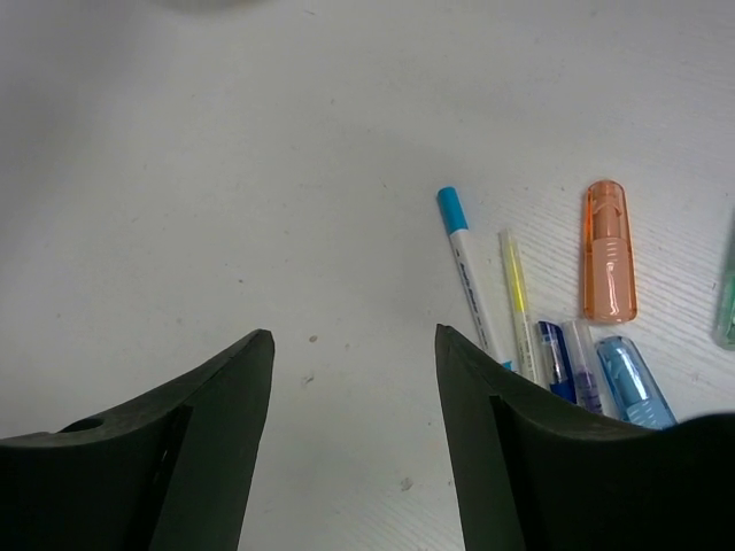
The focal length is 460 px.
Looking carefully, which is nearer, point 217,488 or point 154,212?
point 217,488

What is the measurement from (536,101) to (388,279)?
152 mm

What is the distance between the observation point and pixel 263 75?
0.35 metres

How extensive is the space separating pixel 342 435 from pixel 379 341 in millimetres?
65

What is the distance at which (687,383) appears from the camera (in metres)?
0.25

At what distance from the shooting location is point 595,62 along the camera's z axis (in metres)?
0.29

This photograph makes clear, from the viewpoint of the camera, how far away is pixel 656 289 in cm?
26.1

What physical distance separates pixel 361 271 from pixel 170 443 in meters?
0.24

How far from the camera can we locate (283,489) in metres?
0.29

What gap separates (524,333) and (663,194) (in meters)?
0.12

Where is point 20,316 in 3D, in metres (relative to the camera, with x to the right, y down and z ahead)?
(-0.289, 0.031, 0.370)

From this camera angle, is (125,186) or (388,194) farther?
(125,186)

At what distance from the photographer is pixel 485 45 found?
1.024 feet

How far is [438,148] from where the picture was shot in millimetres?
308

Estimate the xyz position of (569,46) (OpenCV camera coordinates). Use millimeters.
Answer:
(132, -154, 298)

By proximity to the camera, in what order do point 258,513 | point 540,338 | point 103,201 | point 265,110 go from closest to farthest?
1. point 540,338
2. point 258,513
3. point 265,110
4. point 103,201

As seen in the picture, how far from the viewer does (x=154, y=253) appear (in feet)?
1.15

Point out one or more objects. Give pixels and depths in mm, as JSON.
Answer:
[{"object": "blue stick", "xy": [634, 385], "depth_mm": 245}, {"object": "blue-capped pen", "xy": [465, 258], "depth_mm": 283}, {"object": "table", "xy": [230, 172], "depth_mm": 344}]
